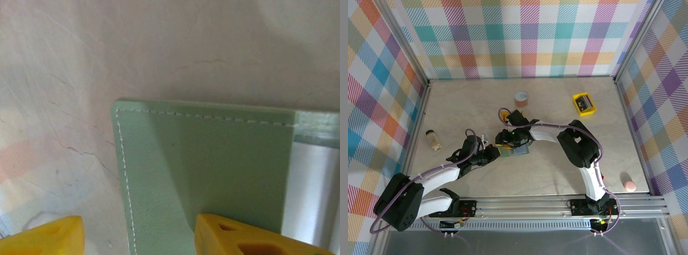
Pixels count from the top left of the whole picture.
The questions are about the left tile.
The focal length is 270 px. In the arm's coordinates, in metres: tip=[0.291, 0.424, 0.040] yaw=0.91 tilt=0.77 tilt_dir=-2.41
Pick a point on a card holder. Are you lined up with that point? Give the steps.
Card holder: at (207, 168)
Where the gripper would land if lowered straight down: (166, 209)
Error right in the image ≈ 0.016 m
Error up in the image ≈ 0.024 m
Image right, in the arm's axes = (cos(yaw), sin(yaw)) = (cos(0.91), sin(0.91)) = (0.614, 0.790)
Image up, in the arm's axes = (-sin(yaw), cos(yaw)) = (-0.790, 0.614)
Move = error right × image right + error up × image up = 0.016 × (0.614, 0.790) + 0.024 × (-0.790, 0.614) = (-0.009, 0.027) m
Goal = tip + move = (0.291, 0.424) + (-0.009, 0.027) = (0.282, 0.451) m
Distance to move = √((-0.009)² + 0.027²) = 0.028 m
Lined up (within 0.02 m)? 0.028 ≥ 0.02, so no
